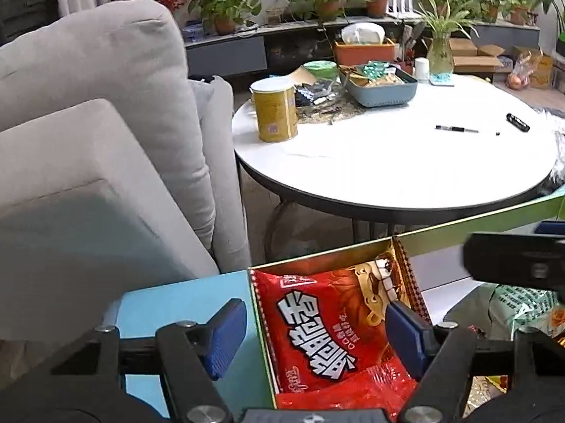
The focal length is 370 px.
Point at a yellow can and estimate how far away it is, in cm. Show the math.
Pixel: (273, 95)
Opposite edges: (256, 113), (294, 106)
Apparent span = sqrt((294 - 256)^2 + (113 - 106)^2) = 39 px
Real span ≈ 7.7 cm
Distance = focal length * real span / apparent span = 370 * 7.7 / 39 = 73.1 cm
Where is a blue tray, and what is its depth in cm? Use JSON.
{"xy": [389, 95], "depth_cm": 81.8}
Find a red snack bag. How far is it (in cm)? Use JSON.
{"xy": [323, 322], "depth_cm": 21.6}
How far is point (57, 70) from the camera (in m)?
0.236
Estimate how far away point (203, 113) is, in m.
0.589
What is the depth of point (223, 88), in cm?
81.9
